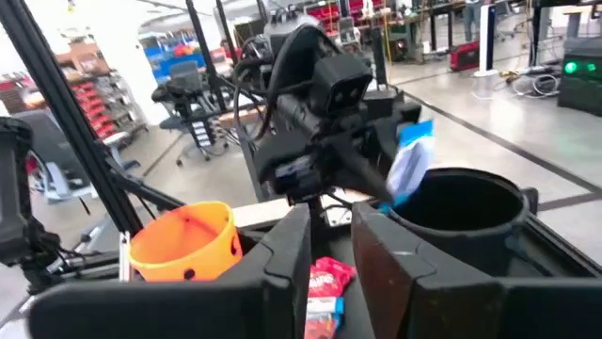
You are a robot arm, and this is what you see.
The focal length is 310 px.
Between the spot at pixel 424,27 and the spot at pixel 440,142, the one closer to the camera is the spot at pixel 440,142.
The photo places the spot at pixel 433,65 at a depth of five hundred thirty-five centimetres.
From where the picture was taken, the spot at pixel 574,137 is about two hundred thirty-six centimetres away.
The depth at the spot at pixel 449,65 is five hundred fifteen centimetres.
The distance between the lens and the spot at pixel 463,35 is four hundred ninety-nine centimetres.
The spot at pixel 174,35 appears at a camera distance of four hundred twenty-one centimetres.
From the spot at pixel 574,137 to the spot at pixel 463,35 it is three hundred thirty-one centimetres.
